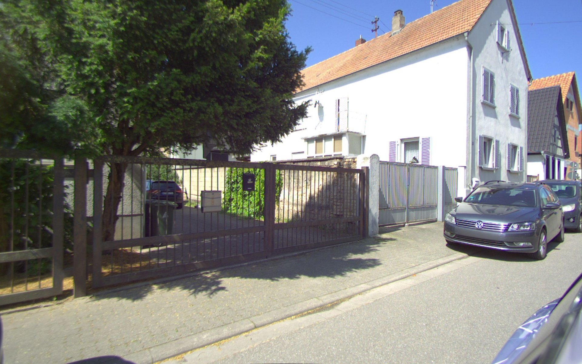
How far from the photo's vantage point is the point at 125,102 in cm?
340

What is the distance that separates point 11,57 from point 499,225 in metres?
7.67

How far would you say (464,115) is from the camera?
11.3 m

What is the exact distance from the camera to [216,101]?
4231 mm

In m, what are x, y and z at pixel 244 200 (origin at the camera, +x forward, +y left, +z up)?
(5.24, 0.74, -0.37)

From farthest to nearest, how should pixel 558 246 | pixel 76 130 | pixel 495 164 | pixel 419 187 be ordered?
pixel 495 164, pixel 419 187, pixel 558 246, pixel 76 130

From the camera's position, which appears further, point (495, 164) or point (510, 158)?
point (510, 158)

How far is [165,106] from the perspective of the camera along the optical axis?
3586 mm

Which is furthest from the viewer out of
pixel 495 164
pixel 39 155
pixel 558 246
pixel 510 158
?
pixel 510 158

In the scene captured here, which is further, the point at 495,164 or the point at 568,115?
the point at 568,115

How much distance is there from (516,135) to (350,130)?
791 centimetres

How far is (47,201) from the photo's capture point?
4.49 m

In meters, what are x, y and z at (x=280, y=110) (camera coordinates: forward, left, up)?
(5.25, 0.11, 1.15)

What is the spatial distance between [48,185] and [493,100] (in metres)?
15.2

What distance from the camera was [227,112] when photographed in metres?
4.18

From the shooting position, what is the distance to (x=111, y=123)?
4.40 m

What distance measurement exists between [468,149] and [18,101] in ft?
41.2

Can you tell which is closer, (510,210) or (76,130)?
(76,130)

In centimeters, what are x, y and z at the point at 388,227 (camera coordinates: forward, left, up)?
(890, -299, -139)

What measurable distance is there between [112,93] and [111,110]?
0.27 metres

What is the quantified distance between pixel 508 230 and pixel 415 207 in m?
3.80

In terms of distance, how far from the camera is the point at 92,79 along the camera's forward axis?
10.7 ft

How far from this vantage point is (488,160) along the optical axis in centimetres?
1284
